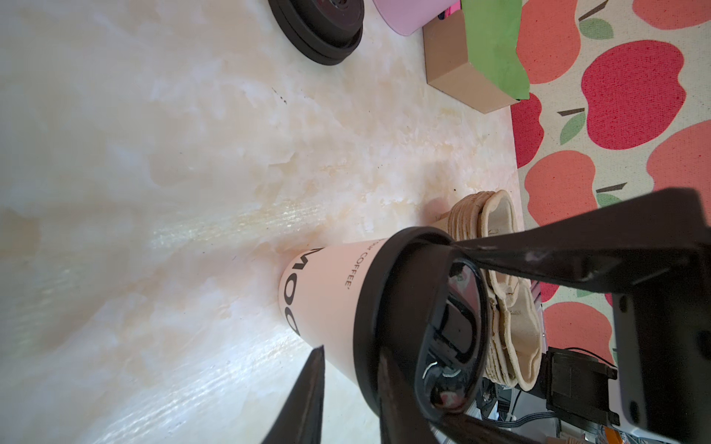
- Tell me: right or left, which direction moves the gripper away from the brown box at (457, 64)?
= left
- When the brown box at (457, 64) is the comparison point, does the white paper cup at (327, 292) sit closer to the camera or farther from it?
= closer
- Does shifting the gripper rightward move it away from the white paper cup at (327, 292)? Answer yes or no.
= yes
